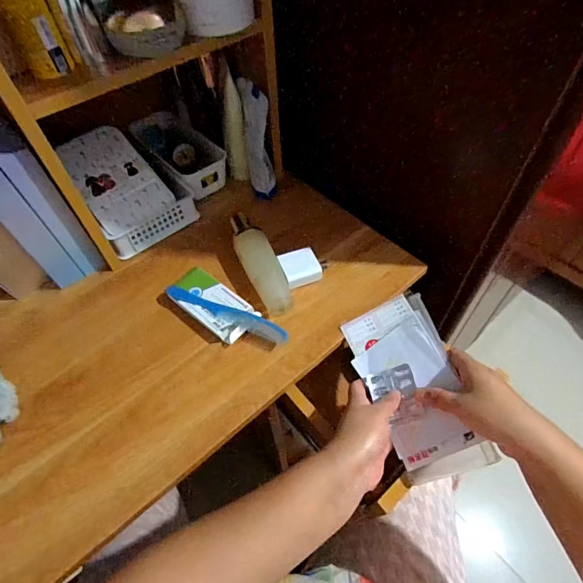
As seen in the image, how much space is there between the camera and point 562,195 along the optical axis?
3.698 ft

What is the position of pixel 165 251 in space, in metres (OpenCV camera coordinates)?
(-0.194, -0.061, 0.585)

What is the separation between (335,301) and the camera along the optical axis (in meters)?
0.522

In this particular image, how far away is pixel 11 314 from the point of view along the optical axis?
0.545 meters

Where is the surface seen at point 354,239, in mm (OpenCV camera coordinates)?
(97, -80, 587)

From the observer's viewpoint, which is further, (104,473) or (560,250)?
(560,250)

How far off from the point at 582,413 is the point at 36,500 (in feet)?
4.910

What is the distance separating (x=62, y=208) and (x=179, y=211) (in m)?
0.162

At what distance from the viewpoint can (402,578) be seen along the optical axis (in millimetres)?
474

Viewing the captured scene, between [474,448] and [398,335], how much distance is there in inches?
5.63

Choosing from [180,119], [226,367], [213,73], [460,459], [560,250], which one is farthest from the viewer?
[560,250]

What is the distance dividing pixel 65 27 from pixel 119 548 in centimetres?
63.6

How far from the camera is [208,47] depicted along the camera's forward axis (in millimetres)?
457

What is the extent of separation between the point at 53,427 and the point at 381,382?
1.268ft

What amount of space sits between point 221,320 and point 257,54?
0.353 m

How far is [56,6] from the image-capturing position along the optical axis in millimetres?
381

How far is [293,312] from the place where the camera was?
1.659 ft

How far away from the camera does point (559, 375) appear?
127.0 centimetres

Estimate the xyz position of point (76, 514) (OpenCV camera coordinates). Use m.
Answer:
(-0.218, 0.226, 0.385)

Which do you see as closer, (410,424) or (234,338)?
(410,424)

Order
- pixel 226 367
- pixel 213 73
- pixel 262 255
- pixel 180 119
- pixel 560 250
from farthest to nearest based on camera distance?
pixel 560 250, pixel 180 119, pixel 213 73, pixel 262 255, pixel 226 367

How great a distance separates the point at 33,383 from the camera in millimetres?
466

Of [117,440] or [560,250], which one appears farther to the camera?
[560,250]
